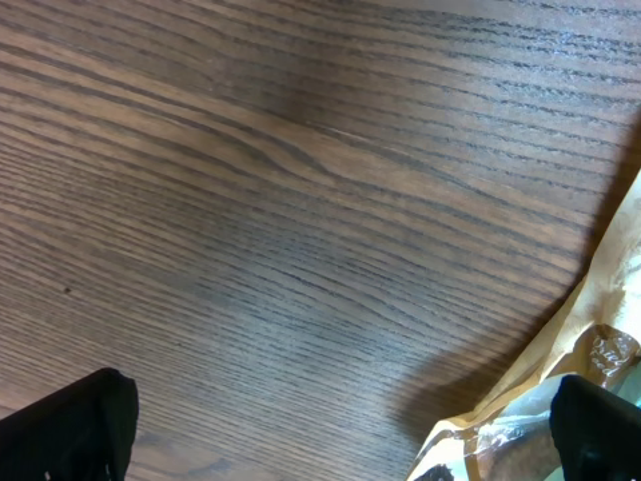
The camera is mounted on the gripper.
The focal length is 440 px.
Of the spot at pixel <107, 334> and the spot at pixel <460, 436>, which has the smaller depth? The spot at pixel <460, 436>
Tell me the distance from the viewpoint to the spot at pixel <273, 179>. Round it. Approximately 6 inches
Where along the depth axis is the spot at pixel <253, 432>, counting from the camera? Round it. Approximately 8 inches
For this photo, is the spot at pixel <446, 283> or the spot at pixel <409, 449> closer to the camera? The spot at pixel <446, 283>
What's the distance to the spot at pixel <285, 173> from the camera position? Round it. Approximately 6 inches
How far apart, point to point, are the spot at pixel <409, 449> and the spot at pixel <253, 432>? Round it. Approximately 3 inches
